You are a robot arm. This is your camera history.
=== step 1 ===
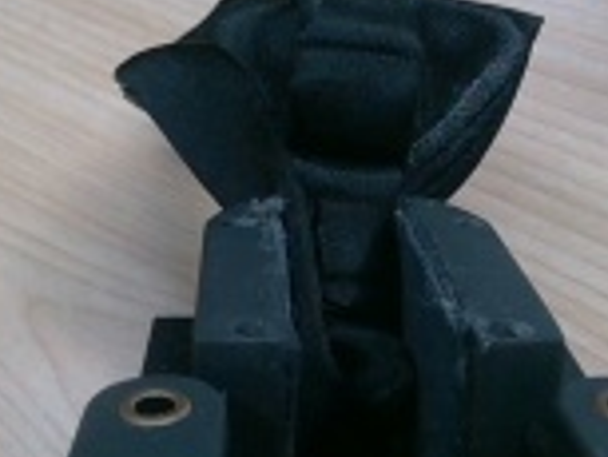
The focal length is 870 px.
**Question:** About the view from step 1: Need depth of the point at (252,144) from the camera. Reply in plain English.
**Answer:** The depth at the point at (252,144) is 12.2 centimetres.

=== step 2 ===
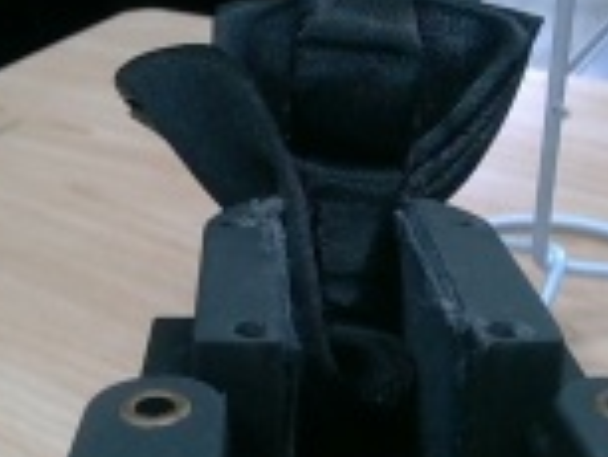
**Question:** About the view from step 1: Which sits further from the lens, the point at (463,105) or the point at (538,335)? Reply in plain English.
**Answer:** Measured from the camera, the farther of the point at (538,335) and the point at (463,105) is the point at (463,105).

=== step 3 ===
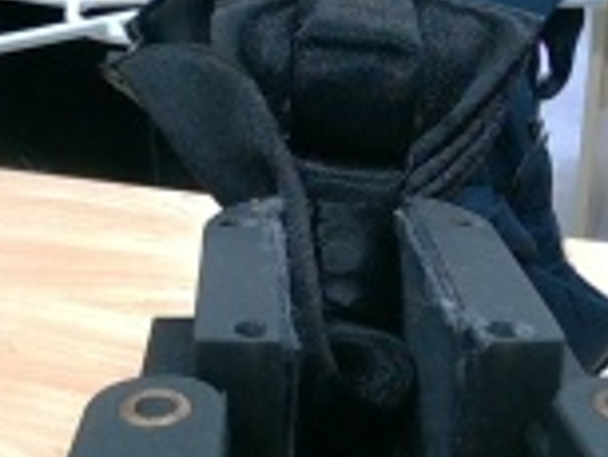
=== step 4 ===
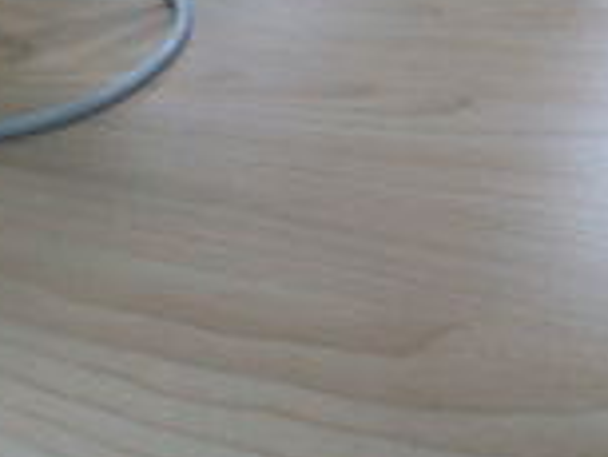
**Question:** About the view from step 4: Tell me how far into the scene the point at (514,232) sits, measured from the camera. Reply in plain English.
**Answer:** As far as I can tell, the point at (514,232) is 23.4 centimetres from the camera.

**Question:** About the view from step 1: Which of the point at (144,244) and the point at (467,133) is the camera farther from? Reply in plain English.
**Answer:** Between the point at (144,244) and the point at (467,133), the greater distance from the camera belongs to the point at (144,244).

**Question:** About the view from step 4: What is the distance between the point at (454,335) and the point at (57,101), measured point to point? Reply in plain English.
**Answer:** The point at (57,101) lies at a distance from the point at (454,335) of about 16.7 centimetres.

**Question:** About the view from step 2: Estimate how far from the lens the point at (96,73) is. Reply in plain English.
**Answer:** The point at (96,73) appears at a camera distance of 57.0 centimetres.

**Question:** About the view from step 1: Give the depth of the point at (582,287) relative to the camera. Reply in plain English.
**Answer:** Looking through the camera, the point at (582,287) is about 15.6 centimetres away.

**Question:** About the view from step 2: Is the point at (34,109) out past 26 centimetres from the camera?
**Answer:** Yes.

